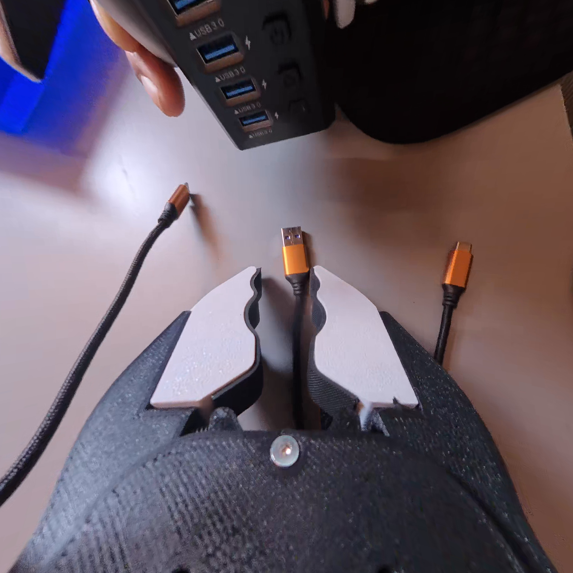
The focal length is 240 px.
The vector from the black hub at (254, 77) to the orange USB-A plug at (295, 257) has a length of 0.083 metres.
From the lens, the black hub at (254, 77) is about 0.086 metres away.
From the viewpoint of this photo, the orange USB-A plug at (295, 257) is 0.144 metres away.
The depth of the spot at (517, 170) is 0.150 metres.
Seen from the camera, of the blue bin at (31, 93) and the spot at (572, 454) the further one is the blue bin at (31, 93).
